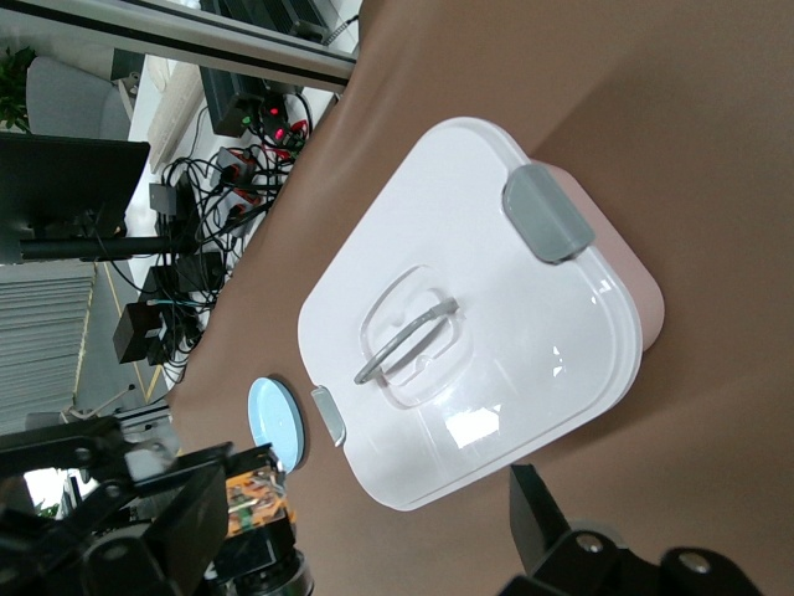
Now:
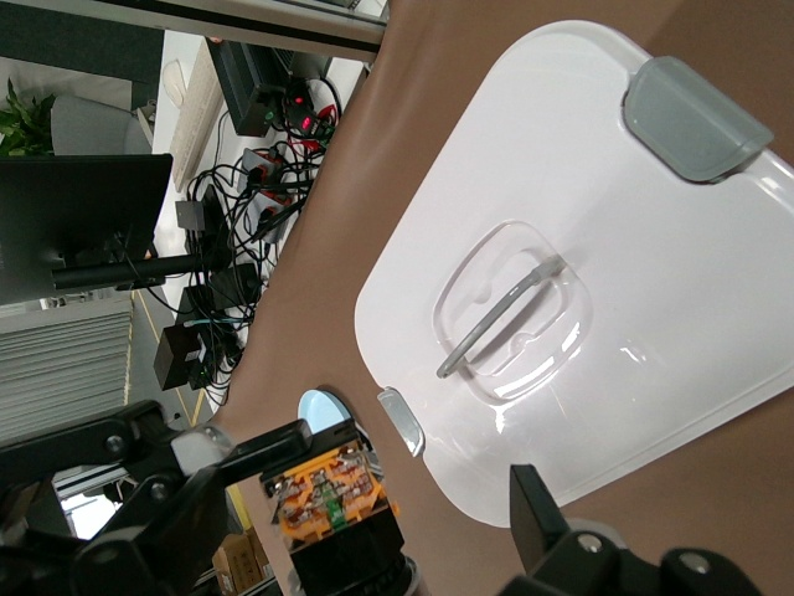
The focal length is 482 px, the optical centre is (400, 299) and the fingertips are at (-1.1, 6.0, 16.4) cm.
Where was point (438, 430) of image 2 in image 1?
[357, 426]
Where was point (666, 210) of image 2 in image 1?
[525, 278]
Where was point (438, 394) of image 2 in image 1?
[359, 396]
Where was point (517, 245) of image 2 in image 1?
[427, 284]
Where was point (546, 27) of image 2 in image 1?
[458, 120]
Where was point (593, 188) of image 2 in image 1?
[480, 251]
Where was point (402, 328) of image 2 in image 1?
[335, 337]
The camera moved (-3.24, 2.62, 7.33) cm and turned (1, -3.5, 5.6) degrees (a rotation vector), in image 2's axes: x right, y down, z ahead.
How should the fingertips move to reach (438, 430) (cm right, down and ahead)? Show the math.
Same point in image 1: (357, 426)
Lens distortion: small
Corrected for the turn = (357, 426) rotated by (-1, 3.5, -5.6) degrees = (399, 437)
Shift in x = 399 - 438 = -39 px
Pixels from centre = 399 - 400 = -1 px
Depth = (focal length · move right - pixels from centre · move ahead) / shift = (482 · (-3.24) - (-1) · 7.33) / (-39) = (-1561.68 - (-7.33)) / (-39) = -1554.35 / (-39) = 39.9 cm
Right of the camera = (x - centre x) · depth / focal length = (438 - 400) · 39.9 / 482 = 3.1 cm
Down from the camera = (y - centre y) · depth / focal length = (430 - 299) · 39.9 / 482 = 10.8 cm
Offset = (right, down, depth) - fingertips = (3.1, 10.8, 39.9) - (-1.1, 6.0, 16.4) = (4.2, 4.8, 23.5) cm
Between the fingers? no
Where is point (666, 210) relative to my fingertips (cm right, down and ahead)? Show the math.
Same point in image 1: (525, 278)
Lens distortion: small
Corrected for the turn = (525, 278) rotated by (-1, 3.5, -5.6) degrees = (555, 272)
Shift in x = 555 - 666 = -111 px
Pixels from centre = 555 - 400 = 155 px
Depth = (focal length · move right - pixels from centre · move ahead) / shift = (482 · (-3.24) - 155 · 7.33) / (-111) = (-1561.68 - 1136.15) / (-111) = -2697.83 / (-111) = 24.3 cm
Right of the camera ≈ 13.6 cm
Down from the camera ≈ -4.6 cm
Offset = (right, down, depth) - fingertips = (13.6, -4.6, 24.3) - (-1.1, 6.0, 16.4) = (14.7, -10.6, 7.9) cm
Between the fingers? no
